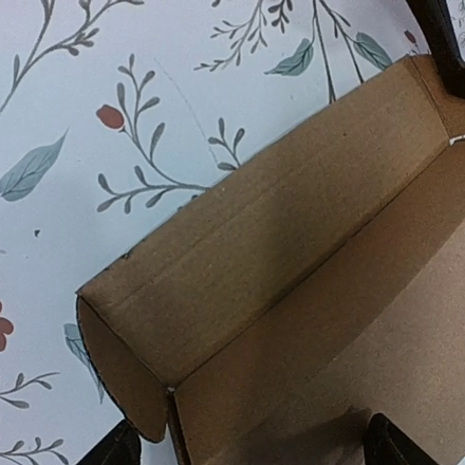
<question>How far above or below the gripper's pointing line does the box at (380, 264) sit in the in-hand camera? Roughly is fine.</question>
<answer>37 mm up in the wrist view.</answer>
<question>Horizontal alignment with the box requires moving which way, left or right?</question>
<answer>From what I can see, right.</answer>
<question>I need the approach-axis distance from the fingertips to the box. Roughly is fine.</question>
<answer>Something like 36 mm.</answer>
